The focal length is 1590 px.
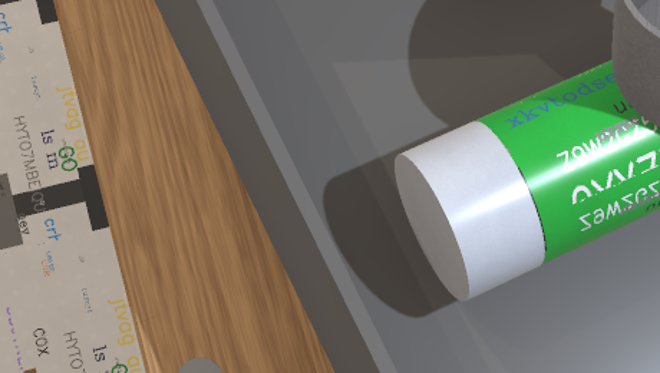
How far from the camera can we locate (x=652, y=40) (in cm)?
66.8

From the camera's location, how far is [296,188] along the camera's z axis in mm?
670

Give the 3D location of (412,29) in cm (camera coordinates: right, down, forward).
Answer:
(4.3, -8.1, 82.3)

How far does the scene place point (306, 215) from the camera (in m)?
0.67

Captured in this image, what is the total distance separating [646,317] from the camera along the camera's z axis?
30.79 inches

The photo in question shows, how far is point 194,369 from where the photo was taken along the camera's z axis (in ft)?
2.50

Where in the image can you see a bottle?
(600, 159)

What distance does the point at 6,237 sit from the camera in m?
1.67

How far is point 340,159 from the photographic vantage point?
799 millimetres

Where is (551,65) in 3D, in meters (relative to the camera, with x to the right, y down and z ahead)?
(0.115, -0.063, 0.821)

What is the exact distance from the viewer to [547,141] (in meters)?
0.73
